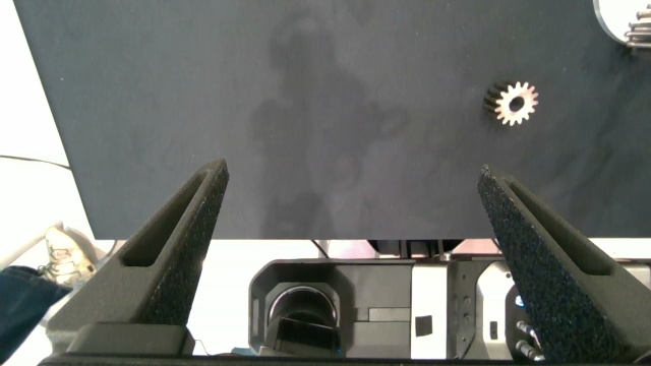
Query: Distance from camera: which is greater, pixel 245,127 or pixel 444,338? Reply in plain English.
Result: Checking pixel 245,127 against pixel 444,338, the farther from the camera turns out to be pixel 444,338.
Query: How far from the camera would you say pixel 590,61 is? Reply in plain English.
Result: Pixel 590,61 has a depth from the camera of 33.1 cm.
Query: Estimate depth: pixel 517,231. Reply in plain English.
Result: Pixel 517,231 sits 10.0 cm from the camera.
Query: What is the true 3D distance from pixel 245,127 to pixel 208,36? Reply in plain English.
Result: The distance from pixel 245,127 to pixel 208,36 is 9.2 cm.
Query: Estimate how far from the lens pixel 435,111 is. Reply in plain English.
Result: Pixel 435,111 lies at roughly 34.6 cm from the camera.
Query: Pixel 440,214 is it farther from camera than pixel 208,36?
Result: Yes.
